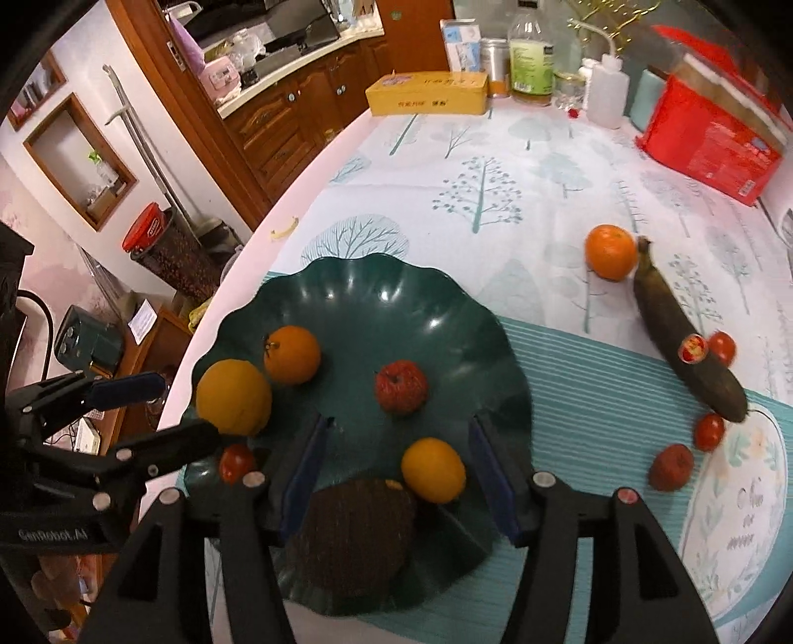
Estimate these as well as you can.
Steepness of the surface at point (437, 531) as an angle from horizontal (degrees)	18
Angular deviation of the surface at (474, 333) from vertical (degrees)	60
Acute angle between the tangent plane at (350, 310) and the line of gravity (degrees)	75
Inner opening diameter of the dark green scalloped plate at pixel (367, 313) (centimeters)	21.9
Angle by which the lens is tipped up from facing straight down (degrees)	31
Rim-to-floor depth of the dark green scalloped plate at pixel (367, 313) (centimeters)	1.9
